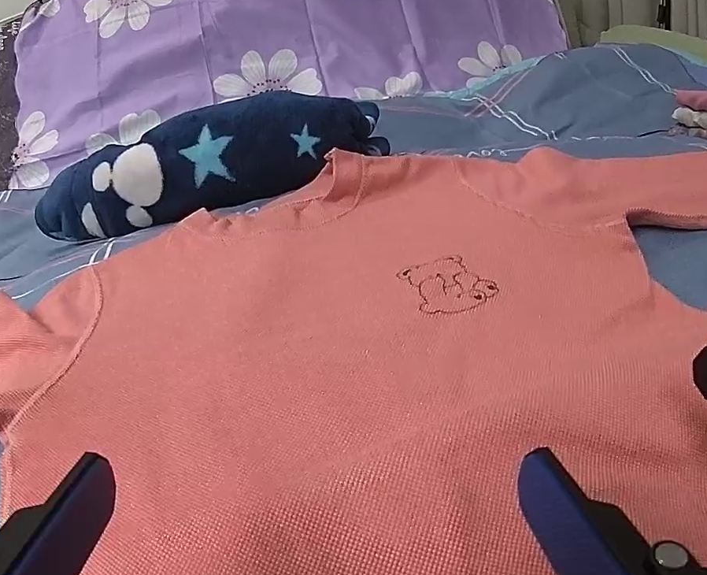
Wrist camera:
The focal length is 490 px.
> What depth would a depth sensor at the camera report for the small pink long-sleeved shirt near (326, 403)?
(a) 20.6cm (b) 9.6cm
a
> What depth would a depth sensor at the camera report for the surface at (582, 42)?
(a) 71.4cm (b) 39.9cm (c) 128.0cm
c
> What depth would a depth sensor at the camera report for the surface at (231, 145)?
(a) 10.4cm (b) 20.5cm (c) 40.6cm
c
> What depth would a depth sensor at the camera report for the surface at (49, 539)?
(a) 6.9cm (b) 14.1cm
a
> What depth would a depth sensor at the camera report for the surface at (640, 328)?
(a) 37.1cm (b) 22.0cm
b
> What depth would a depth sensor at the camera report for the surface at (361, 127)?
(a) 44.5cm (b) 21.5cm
a
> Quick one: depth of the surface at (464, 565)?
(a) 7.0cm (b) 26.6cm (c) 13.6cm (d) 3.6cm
c
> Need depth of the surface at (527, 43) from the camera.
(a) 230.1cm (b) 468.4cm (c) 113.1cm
c
